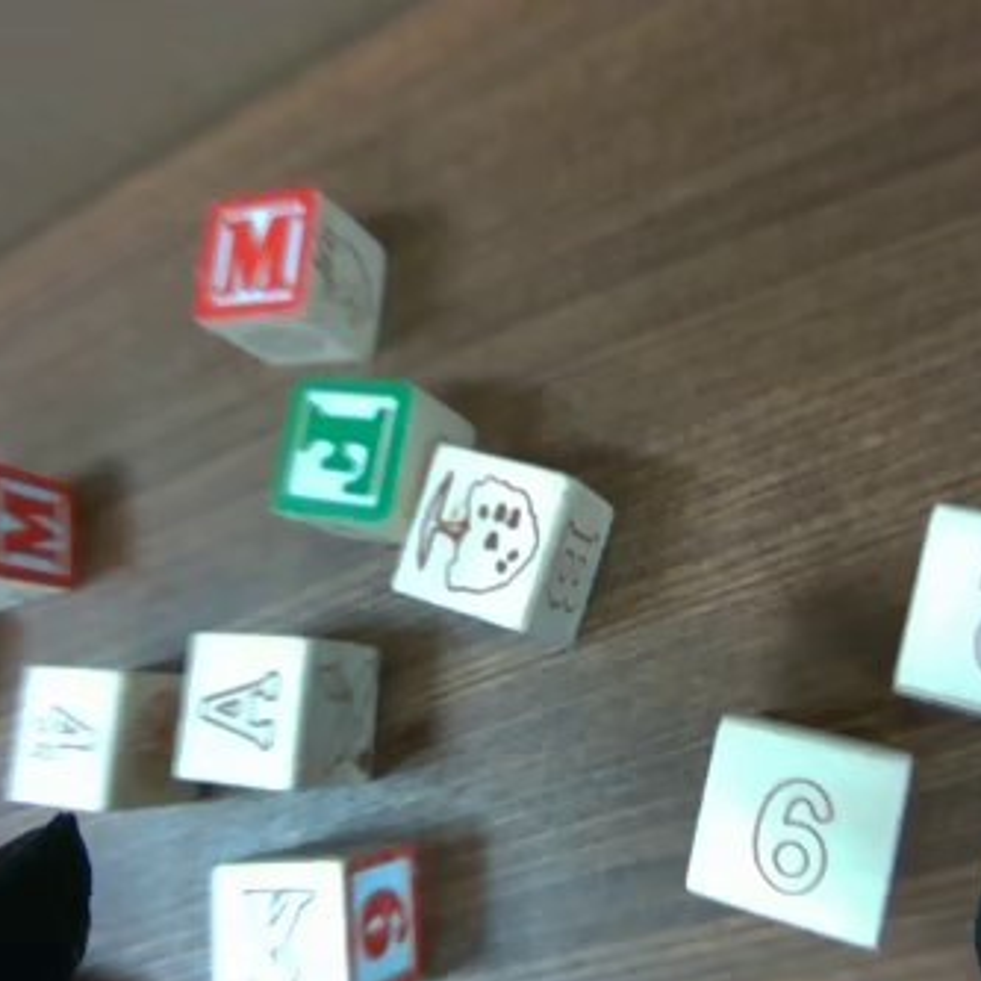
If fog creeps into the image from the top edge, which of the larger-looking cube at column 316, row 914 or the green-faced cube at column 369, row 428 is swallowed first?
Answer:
the green-faced cube
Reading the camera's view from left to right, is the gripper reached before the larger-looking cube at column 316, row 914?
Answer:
no
